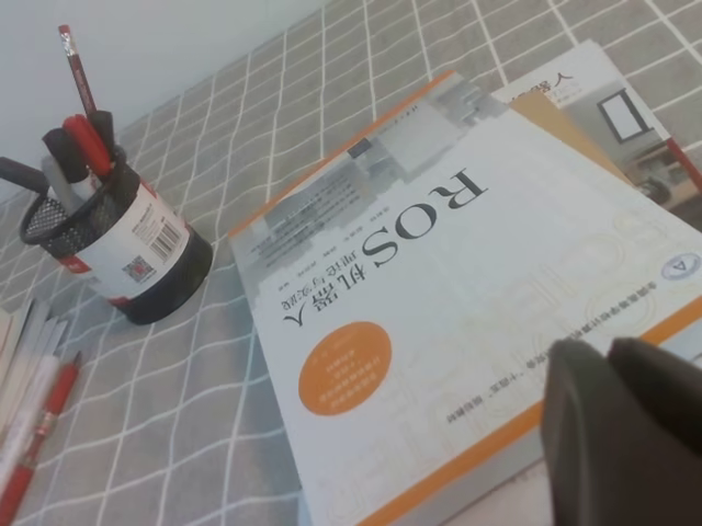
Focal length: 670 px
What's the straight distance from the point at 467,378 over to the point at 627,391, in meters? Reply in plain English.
Straight-line distance, the point at 467,378 to the point at 627,391: 0.190 m.

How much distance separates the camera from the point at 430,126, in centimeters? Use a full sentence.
The point at 430,126 lies at roughly 43.5 cm from the camera.

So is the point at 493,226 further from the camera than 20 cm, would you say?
yes

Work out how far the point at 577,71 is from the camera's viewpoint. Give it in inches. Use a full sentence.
The camera is separated from the point at 577,71 by 17.5 in.

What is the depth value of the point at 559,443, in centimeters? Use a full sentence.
The depth of the point at 559,443 is 10.5 cm.

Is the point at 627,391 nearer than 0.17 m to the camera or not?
yes

